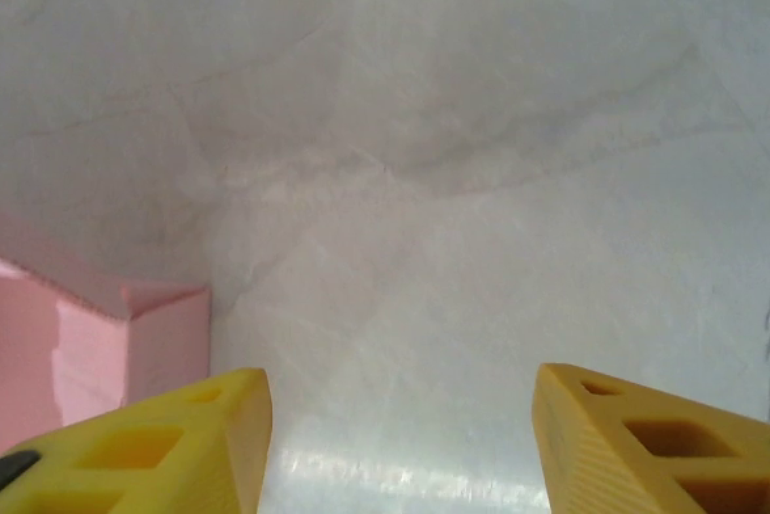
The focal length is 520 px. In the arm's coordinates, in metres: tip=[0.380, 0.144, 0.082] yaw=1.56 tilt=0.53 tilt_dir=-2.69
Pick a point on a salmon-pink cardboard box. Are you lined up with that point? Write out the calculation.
Salmon-pink cardboard box: at (134, 337)
Where the gripper would land: (455, 317)
Gap right in the picture: about -0.085 m
Gap up in the picture: about -0.002 m
Picture right, in the arm's axes = (cos(yaw), sin(yaw)) = (cos(1.56), sin(1.56)) = (0.011, 1.000)
Picture up, in the arm's axes = (-sin(yaw), cos(yaw)) = (-1.000, 0.011)
Move = gap right * picture right + gap up * picture up = -0.085 * (0.011, 1.000) + (-0.002) * (-1.000, 0.011) = (0.001, -0.085) m
Goal = tip + move = (0.380, 0.144) + (0.001, -0.085) = (0.381, 0.059) m
Distance to move = sqrt(0.001^2 + (-0.085)^2) = 0.085 m
Lined up (within 0.02 m)? 0.085 >= 0.02, so no
